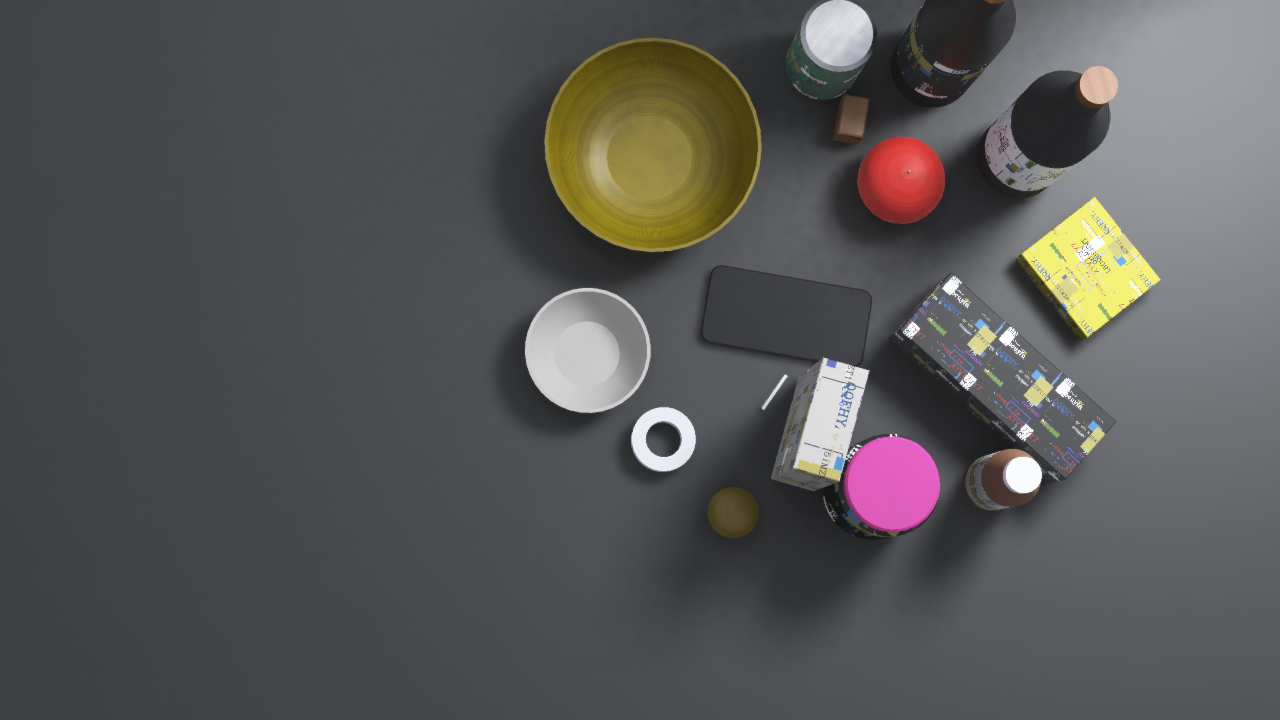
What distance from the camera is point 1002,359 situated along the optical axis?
6.650 ft

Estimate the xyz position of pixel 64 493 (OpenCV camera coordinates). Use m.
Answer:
(-0.504, 0.117, 2.044)

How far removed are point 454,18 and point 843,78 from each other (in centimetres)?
35.9

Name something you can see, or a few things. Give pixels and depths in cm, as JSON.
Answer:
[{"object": "phone", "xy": [785, 316], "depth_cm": 208.3}, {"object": "jar", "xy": [884, 488], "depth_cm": 195.0}]

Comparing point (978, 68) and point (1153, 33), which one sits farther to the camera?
point (1153, 33)

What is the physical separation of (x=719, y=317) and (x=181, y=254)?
0.481 metres

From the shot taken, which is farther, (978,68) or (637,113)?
(637,113)

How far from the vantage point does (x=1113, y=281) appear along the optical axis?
2.079 m

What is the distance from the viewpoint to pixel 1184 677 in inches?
81.71

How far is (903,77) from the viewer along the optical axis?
207.8 cm

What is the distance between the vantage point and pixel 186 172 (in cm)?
207.8

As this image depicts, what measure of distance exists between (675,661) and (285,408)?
41.0 cm

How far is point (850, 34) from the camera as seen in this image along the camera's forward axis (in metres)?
1.995

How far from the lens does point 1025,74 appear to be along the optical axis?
212.4cm

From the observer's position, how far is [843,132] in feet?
6.809

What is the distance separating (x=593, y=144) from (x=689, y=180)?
9.2 centimetres

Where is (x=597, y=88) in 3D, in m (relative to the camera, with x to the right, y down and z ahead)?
(-0.038, -0.242, 2.078)

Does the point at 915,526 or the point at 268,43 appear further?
the point at 268,43
